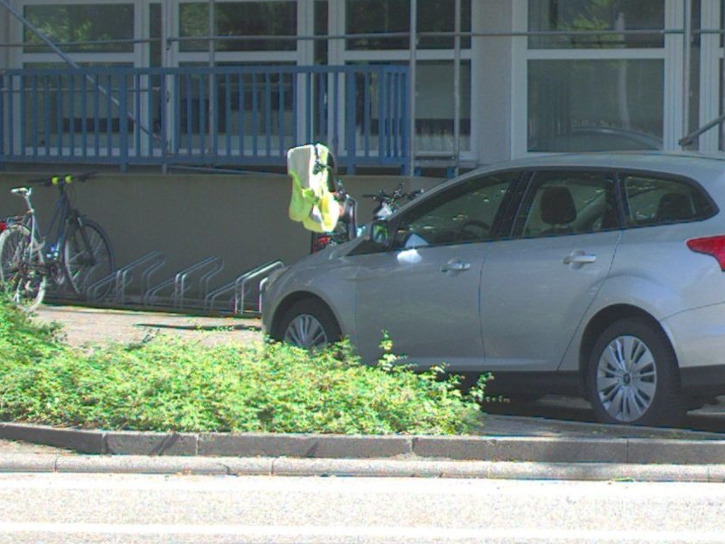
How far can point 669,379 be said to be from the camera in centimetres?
1515

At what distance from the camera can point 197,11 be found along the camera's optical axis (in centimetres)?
2754

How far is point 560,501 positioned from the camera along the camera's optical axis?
13339mm

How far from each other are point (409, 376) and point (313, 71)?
12.6 metres

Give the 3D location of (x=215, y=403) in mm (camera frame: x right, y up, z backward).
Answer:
(-708, -632, -14525)

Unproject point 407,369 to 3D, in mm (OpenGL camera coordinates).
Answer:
(249, -544, -16774)

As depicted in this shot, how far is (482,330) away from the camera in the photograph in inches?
637

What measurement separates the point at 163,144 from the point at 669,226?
13043 millimetres

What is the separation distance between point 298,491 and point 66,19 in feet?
51.9

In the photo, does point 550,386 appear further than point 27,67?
No

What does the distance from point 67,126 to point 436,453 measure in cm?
1551

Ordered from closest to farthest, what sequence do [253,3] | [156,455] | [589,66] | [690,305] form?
[156,455] < [690,305] < [589,66] < [253,3]

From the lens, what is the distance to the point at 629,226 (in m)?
15.6

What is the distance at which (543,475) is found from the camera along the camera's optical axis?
1388 cm

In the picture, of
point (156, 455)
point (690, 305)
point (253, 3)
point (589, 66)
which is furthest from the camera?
point (253, 3)

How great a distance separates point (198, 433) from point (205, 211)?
37.5 ft

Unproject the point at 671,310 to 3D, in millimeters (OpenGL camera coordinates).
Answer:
(1557, -191, -15061)

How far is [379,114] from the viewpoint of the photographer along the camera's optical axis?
81.2 ft

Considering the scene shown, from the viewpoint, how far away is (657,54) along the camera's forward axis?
27345 millimetres

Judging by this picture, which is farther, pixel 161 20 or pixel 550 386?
pixel 161 20

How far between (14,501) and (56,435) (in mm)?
1489

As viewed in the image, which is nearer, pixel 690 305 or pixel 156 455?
pixel 156 455

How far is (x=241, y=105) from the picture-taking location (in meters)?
27.2
